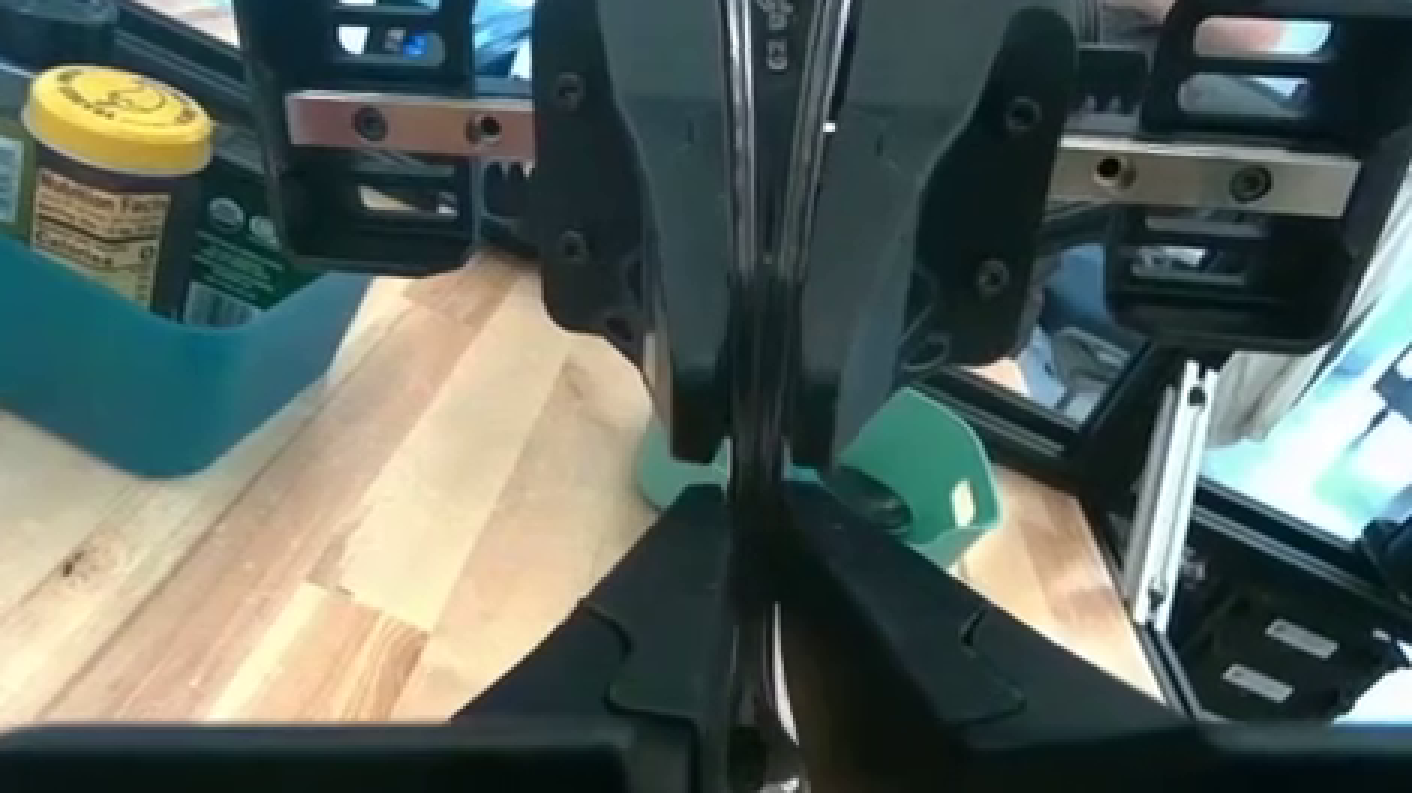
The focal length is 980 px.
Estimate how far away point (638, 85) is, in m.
0.129
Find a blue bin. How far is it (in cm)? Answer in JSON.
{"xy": [157, 422], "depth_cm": 30.4}
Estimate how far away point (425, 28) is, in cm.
16.5
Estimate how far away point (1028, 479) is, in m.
0.598
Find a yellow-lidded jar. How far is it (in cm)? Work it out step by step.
Location: (121, 133)
Endpoints: (91, 277), (128, 74)
Size in pixels = √((128 − 91)² + (277 − 74)²) = 206 px
Physical size ≈ 6.3 cm
Distance = focal length × physical size ÷ size in pixels = 980 × 6.3 ÷ 206 = 30.0 cm
